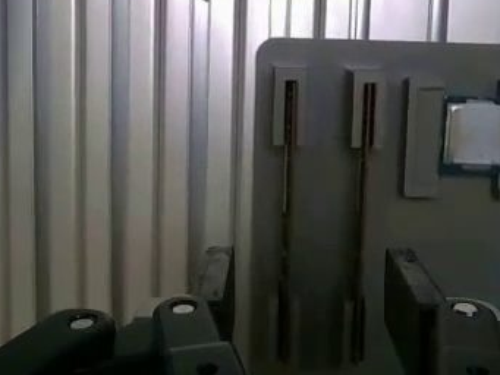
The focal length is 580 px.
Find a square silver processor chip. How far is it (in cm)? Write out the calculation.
Location: (477, 135)
Endpoints: (475, 166), (481, 100)
Size in pixels = √((481 − 475)² + (166 − 100)²) = 66 px
Physical size ≈ 3.2 cm
Distance = focal length × physical size / size in pixels = 580 × 3.2 / 66 = 28.1 cm
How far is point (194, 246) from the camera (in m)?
0.301
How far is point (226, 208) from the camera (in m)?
0.299
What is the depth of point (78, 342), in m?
0.097
